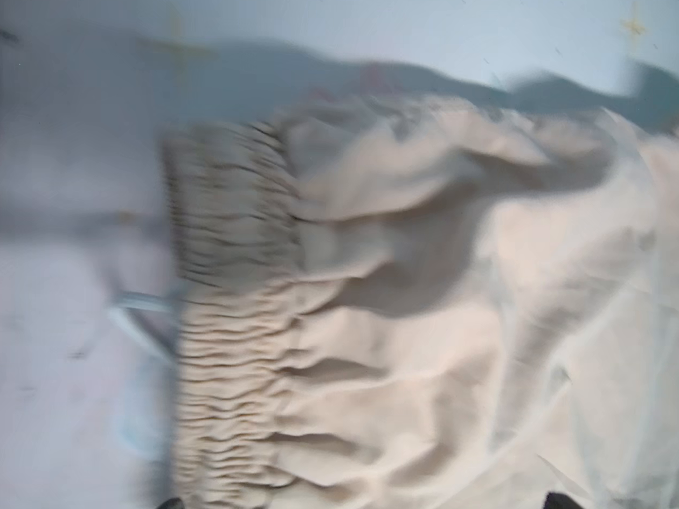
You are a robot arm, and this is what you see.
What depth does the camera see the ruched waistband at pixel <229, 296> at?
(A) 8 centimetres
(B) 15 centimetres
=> (B) 15 centimetres
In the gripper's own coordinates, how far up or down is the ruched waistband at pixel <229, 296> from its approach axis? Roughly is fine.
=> 2 centimetres up
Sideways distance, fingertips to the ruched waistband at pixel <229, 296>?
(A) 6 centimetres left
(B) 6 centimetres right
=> (A) 6 centimetres left
